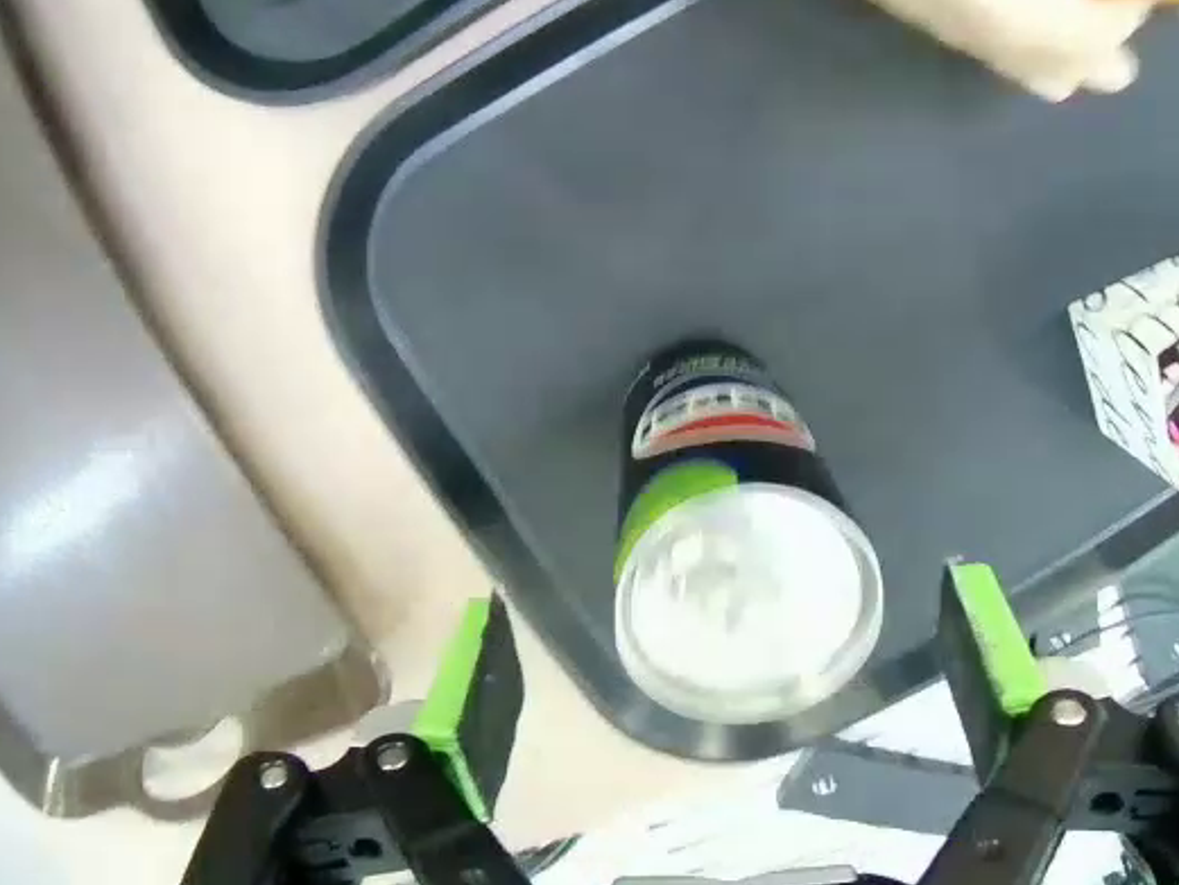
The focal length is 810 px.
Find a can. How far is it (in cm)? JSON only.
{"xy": [747, 576], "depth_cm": 15.0}
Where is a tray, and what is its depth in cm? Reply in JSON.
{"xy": [713, 145], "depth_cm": 23.7}
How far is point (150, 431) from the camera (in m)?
0.250
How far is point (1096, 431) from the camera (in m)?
0.279
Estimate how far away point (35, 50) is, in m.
0.202
